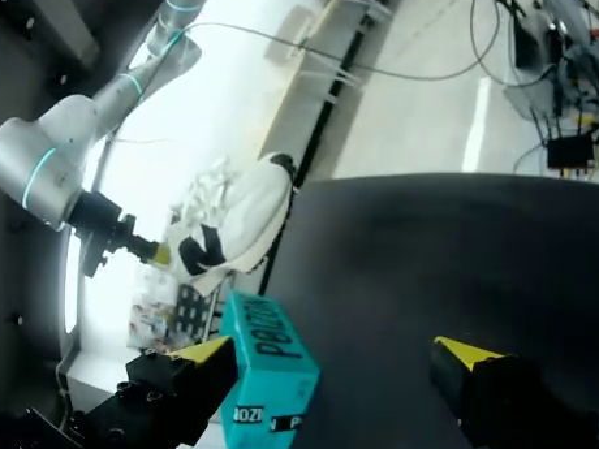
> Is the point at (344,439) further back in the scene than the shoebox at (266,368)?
no
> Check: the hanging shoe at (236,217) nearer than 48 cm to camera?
yes
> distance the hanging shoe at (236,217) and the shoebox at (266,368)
Straight line: 325 mm.
